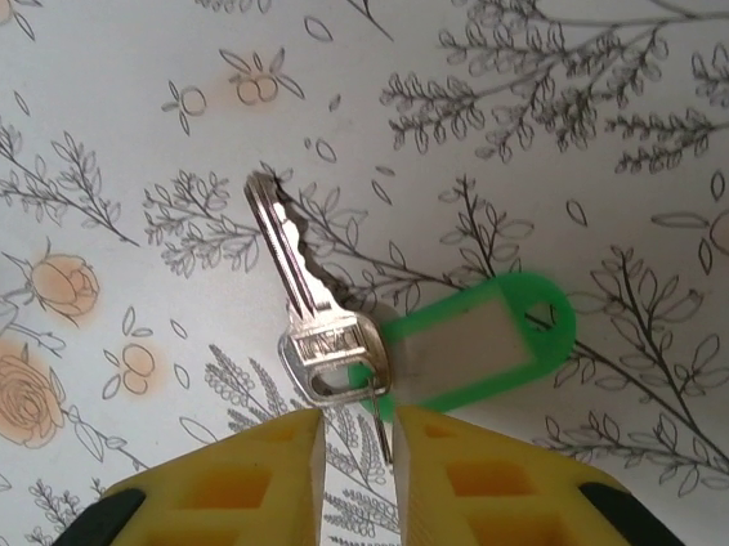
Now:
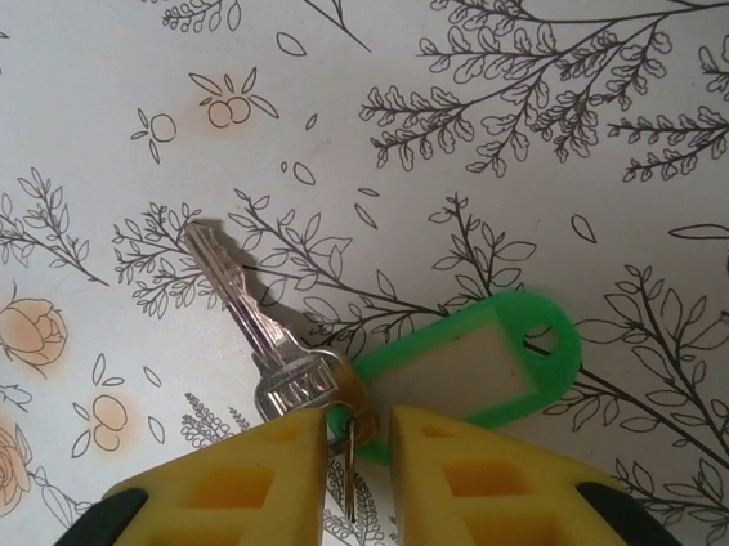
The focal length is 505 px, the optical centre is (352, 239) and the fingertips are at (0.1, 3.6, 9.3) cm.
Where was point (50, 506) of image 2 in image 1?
[83, 440]
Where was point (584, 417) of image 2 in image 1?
[564, 376]
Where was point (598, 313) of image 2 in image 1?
[584, 287]
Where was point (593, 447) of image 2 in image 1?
[570, 401]
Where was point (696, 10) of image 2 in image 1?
[692, 21]
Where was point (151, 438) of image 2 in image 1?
[177, 383]
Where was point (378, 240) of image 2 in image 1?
[391, 214]
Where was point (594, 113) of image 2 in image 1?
[594, 110]
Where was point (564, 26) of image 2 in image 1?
[573, 27]
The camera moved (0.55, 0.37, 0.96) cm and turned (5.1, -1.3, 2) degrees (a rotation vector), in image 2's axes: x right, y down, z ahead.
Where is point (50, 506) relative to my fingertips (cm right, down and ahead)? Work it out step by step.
In image 1: (83, 440)
Lens distortion: small
Corrected for the turn = (83, 440) rotated by (-5.1, 1.3, -2) degrees = (95, 501)
Parallax in x = 95 - 50 = 45 px
Pixels from centre = 95 - 352 = -257 px
Depth = (focal length * move right - pixels from centre * move ahead) / parallax = (505 * 0.55 - (-257) * 0.96) / 45 = (277.75 - (-246.72)) / 45 = 524.47 / 45 = 11.7 cm
Right of the camera ≈ -7.1 cm
Down from the camera ≈ 6.3 cm
From the fingertips = (right, down, depth) - fingertips = (-7.1, 6.3, 11.7) - (0.1, 3.6, 9.3) = (-7.2, 2.7, 2.4) cm
Would closing now pinch that exact spot? no
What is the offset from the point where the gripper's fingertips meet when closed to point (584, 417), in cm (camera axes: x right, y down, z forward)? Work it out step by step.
In image 1: (564, 376)
Lens distortion: small
Corrected for the turn = (564, 376) rotated by (-5.1, 1.3, -2) degrees = (590, 419)
Parallax in x = 590 - 584 = 6 px, too small to triangulate
Depth ≈ 8.8 cm
Right of the camera = (x - centre x) * depth / focal length = (584 - 352) * 8.8 / 505 = 4.0 cm
Down from the camera = (y - centre y) * depth / focal length = (417 - 239) * 8.8 / 505 = 3.1 cm
From the fingertips = (right, down, depth) - fingertips = (4.0, 3.1, 8.8) - (0.1, 3.6, 9.3) = (3.9, -0.5, -0.5) cm
Would closing now pinch that exact spot? maybe
